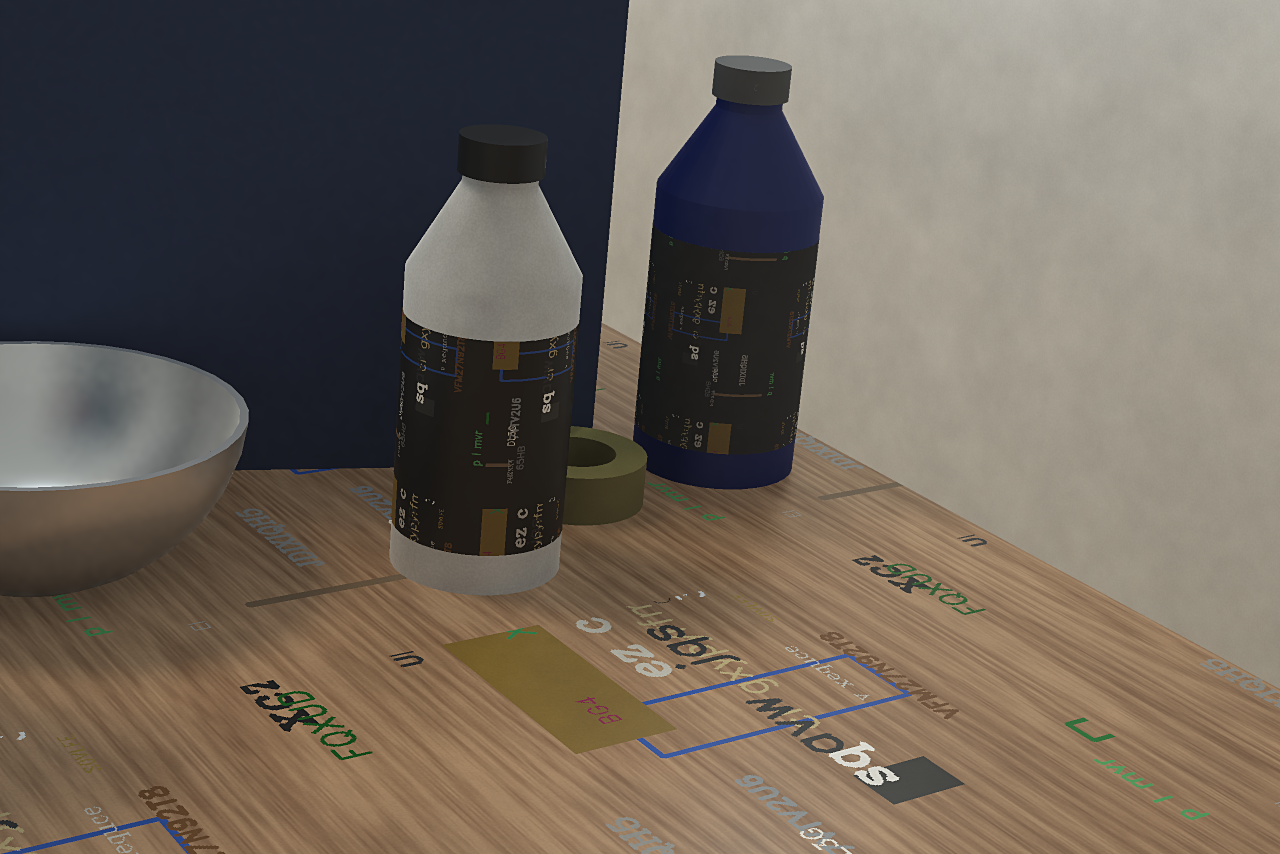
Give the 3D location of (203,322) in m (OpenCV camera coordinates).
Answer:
(-0.164, -0.039, 0.855)

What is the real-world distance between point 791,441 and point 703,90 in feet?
1.731

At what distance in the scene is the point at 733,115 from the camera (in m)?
0.875

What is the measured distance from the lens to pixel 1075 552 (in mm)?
1186

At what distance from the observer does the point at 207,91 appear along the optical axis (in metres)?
0.825

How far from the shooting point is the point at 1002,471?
1.224 metres

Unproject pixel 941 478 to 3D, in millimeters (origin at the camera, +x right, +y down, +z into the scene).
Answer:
(168, 29, 1266)

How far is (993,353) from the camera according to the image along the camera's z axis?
1.218m

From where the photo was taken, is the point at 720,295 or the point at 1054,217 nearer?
the point at 720,295

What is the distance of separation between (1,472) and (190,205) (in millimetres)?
119

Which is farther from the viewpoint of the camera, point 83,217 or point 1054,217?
point 1054,217

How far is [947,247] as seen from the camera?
1.237 meters

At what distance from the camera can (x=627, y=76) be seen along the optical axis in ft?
4.815

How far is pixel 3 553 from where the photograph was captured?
717mm

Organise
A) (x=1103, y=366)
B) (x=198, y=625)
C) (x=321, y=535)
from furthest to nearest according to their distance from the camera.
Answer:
(x=1103, y=366) > (x=321, y=535) > (x=198, y=625)

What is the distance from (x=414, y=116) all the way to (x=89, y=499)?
213 millimetres

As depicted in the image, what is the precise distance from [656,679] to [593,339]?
197mm
